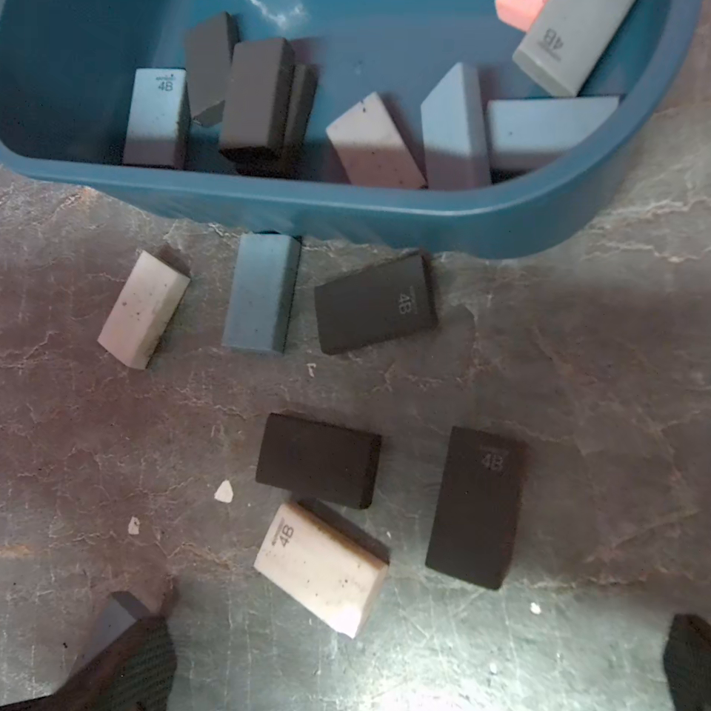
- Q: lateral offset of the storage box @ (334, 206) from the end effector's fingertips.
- That's 2.3 cm left.
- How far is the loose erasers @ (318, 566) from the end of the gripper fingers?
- About 8.7 cm from the loose erasers @ (318, 566).
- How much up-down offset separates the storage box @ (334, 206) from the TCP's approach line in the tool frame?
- About 6.5 cm up.
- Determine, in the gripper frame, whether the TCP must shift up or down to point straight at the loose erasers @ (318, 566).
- It's down in the gripper's frame.
